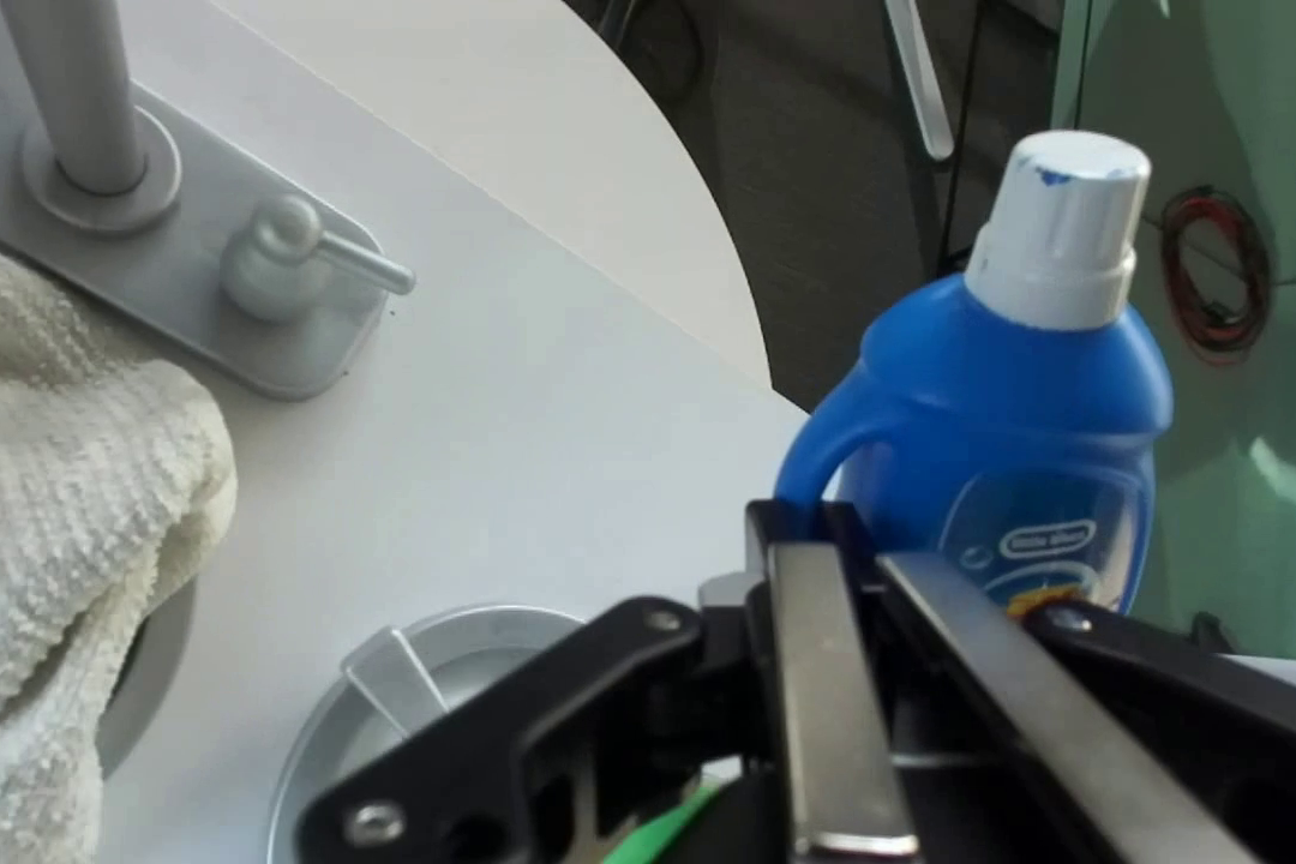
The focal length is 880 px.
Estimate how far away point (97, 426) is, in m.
0.221
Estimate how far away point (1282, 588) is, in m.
1.593
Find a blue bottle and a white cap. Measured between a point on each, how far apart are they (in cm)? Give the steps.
Blue bottle: pixel (991, 421), depth ≈ 13.4 cm
White cap: pixel (1050, 268), depth ≈ 12.6 cm
Difference across the image ≈ 2.2 cm
Depth difference = 13.4 − 12.6 = 0.8 cm
Distance = √(difference across the image² + depth difference²) = √(2.2² + 0.8²) = 2.3 cm
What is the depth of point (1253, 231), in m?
1.786
